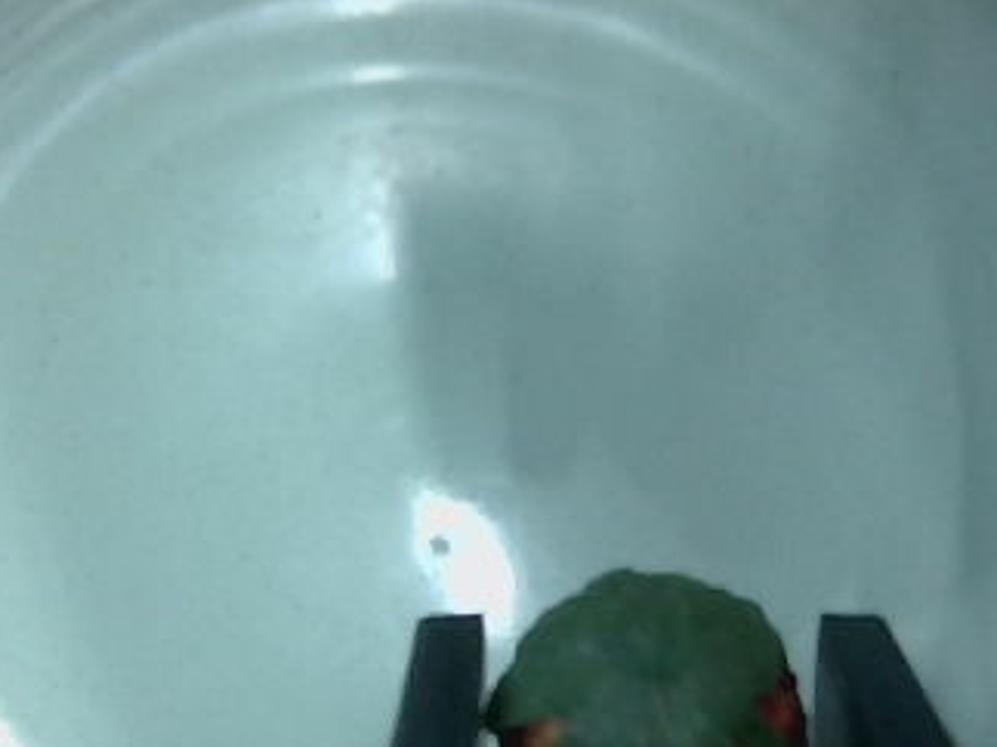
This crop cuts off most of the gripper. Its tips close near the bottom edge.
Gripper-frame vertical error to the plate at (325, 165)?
5.9 cm up

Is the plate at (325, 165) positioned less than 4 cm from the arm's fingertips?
no

